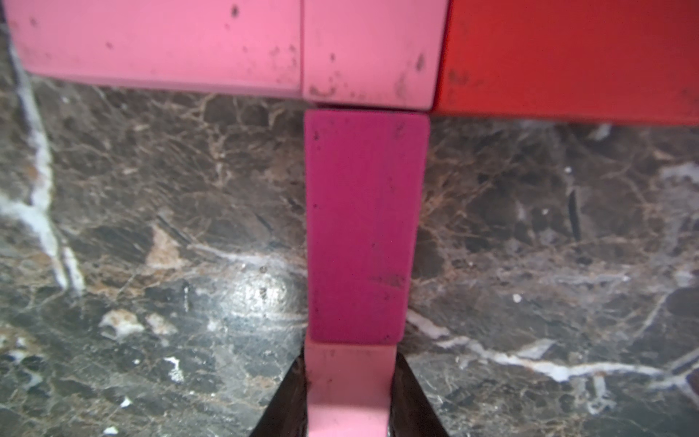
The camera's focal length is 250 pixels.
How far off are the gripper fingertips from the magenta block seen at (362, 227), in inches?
2.3 inches, roughly.
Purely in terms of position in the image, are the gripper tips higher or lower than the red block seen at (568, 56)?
The gripper tips are lower in the image.
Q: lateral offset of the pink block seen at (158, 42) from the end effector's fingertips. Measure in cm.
Looks like 4.0 centimeters left.
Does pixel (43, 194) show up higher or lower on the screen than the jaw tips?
Pixel (43, 194) is higher in the 2D image.
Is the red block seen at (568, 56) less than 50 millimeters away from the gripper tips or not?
No.
